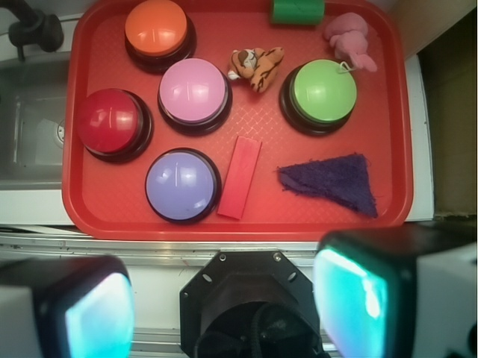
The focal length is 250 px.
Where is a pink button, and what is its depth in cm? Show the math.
Position in the image: (195, 91)
Opposite edges: (164, 74), (221, 112)
Span in the image = √((221 - 164)² + (112 - 74)²) = 69 px
True span ≈ 7.7 cm
Distance from the camera = focal length · true span / span in the image = 250 · 7.7 / 69 = 27.9 cm
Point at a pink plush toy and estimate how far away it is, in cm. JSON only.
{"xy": [351, 39], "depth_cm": 26.7}
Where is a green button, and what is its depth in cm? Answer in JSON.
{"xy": [323, 92], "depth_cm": 26.2}
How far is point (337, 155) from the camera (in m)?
0.297
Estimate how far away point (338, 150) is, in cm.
29.8
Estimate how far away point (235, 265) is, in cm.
27.6
